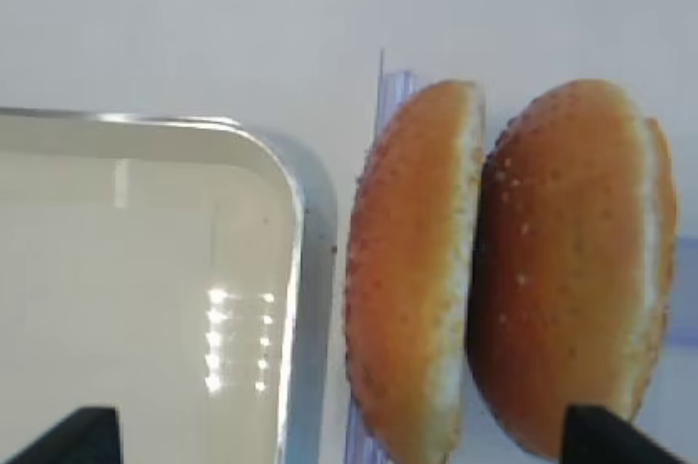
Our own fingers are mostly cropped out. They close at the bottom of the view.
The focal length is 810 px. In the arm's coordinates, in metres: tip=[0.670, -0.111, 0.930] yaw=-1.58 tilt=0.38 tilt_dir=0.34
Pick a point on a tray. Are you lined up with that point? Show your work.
Tray: at (52, 284)
Spot straight below the gripper: (369, 405)
Gap right in the picture ≈ -0.115 m
Gap up in the picture ≈ 0.023 m
Picture right, in the arm's axes = (cos(yaw), sin(yaw)) = (cos(-1.58), sin(-1.58)) = (-0.009, -1.000)
Picture up, in the arm's axes = (-sin(yaw), cos(yaw)) = (1.000, -0.009)
Move = gap right × picture right + gap up × picture up = -0.115 × (-0.009, -1.000) + 0.023 × (1.000, -0.009) = (0.024, 0.115) m
Goal = tip + move = (0.670, -0.111) + (0.024, 0.115) = (0.694, 0.004) m
Length of the move = √(0.024² + 0.115²) = 0.117 m
Lined up (within 0.02 m)? 0.117 ≥ 0.02, so no
